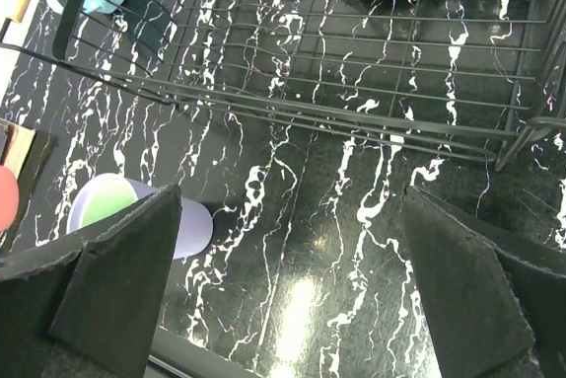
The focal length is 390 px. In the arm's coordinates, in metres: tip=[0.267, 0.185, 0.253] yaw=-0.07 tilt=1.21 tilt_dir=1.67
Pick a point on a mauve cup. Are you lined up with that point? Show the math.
Mauve cup: at (108, 192)
Where the gripper would land, going straight down: (397, 235)
Error right in the picture ≈ -0.241 m
Error up in the picture ≈ 0.041 m
Picture right, in the arm's axes = (cos(yaw), sin(yaw)) = (cos(-0.07), sin(-0.07)) = (0.998, -0.070)
Picture up, in the arm's axes = (-sin(yaw), cos(yaw)) = (0.070, 0.998)
Move = error right × picture right + error up × picture up = -0.241 × (0.998, -0.070) + 0.041 × (0.070, 0.998) = (-0.238, 0.058) m
Target = tip + move = (0.267, 0.185) + (-0.238, 0.058) = (0.029, 0.243) m
Distance to move = √((-0.238)² + 0.058²) = 0.245 m
Lined up (within 0.02 m)? 0.245 ≥ 0.02, so no
